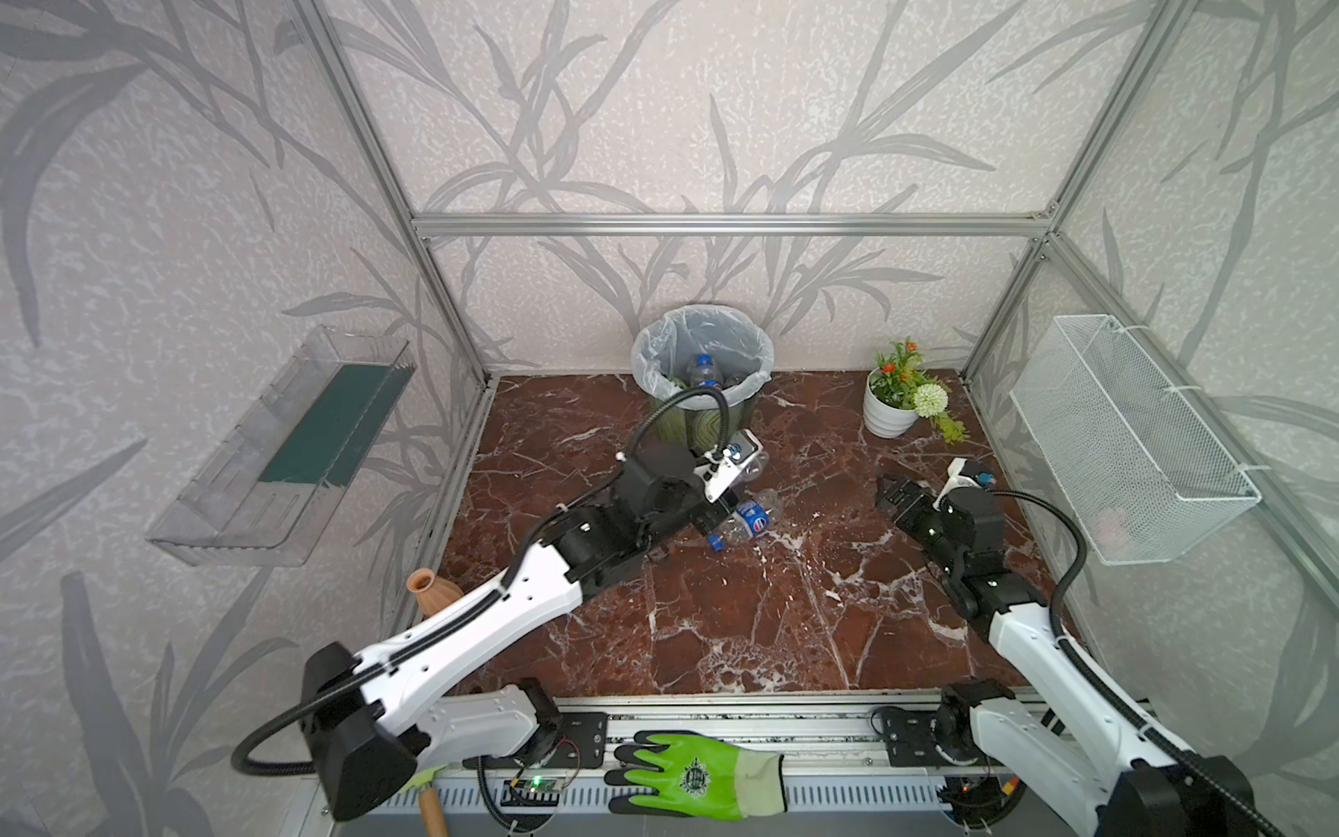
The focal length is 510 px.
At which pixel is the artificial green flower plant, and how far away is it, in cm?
(902, 376), 100.9 cm
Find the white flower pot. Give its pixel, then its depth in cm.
(886, 420), 105.3 cm
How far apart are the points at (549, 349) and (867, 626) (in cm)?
89.4
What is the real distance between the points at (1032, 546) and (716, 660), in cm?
62.3
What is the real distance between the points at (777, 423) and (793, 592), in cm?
38.4
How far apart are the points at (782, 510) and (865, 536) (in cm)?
16.0
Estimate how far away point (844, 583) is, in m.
0.907
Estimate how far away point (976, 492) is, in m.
0.656
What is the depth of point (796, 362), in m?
1.251
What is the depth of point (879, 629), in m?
0.857
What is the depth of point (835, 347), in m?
1.222
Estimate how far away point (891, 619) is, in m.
0.868
